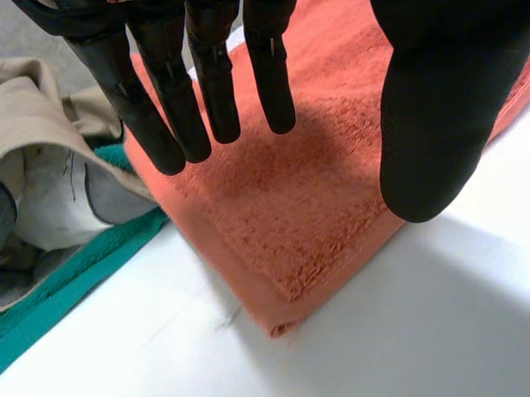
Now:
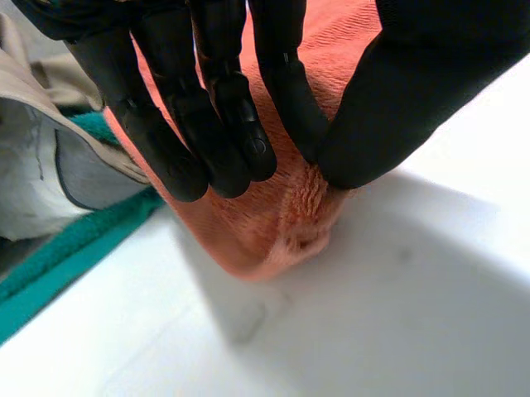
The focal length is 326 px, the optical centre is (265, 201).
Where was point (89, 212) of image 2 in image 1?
[111, 226]
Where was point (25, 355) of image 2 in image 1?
[63, 342]
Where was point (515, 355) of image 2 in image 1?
[403, 327]
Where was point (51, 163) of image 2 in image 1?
[82, 188]
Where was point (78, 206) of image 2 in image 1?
[103, 222]
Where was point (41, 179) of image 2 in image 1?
[74, 200]
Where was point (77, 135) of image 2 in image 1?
[102, 167]
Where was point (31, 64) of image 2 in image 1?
[62, 100]
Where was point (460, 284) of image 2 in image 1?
[378, 280]
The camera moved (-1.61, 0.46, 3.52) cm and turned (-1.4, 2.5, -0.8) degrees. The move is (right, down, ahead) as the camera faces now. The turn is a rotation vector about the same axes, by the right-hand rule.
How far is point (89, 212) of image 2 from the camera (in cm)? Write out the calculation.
Same point in image 1: (111, 226)
Lens distortion: small
Corrected for the turn = (111, 226) rotated by (1.4, -2.5, 0.8) degrees = (93, 216)
Disparity in x = 93 - 89 = 4 px, too small to triangulate
Depth ≈ 18.6 cm
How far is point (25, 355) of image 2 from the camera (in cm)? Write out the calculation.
Same point in image 1: (63, 342)
Lens distortion: small
Corrected for the turn = (63, 342) rotated by (1.4, -2.5, 0.8) degrees = (43, 334)
Disparity in y = 334 - 355 = -21 px
Pixels from centre = 334 - 201 = 133 px
Depth = (focal length · move down - pixels from centre · move ahead) / disparity = (326 · 0.46 - 133 · 3.52) / (-21) = (149.96 - 468.16) / (-21) = -318.2 / (-21) = 15.2 cm
